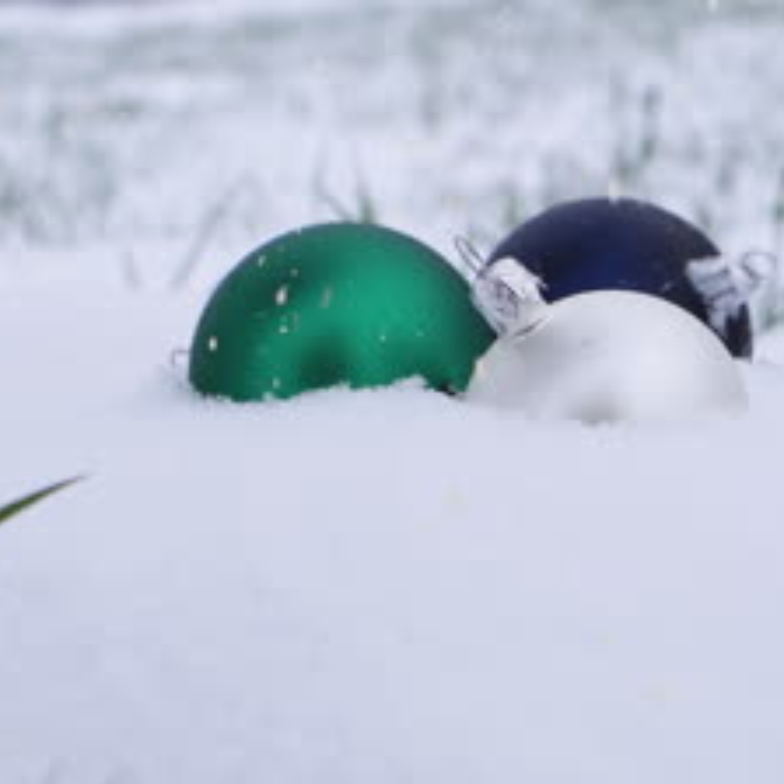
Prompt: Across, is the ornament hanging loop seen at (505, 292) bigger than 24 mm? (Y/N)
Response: N

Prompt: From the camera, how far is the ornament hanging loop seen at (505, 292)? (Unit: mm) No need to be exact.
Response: 537 mm

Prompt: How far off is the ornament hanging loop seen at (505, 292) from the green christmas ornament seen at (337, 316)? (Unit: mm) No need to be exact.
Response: 38 mm

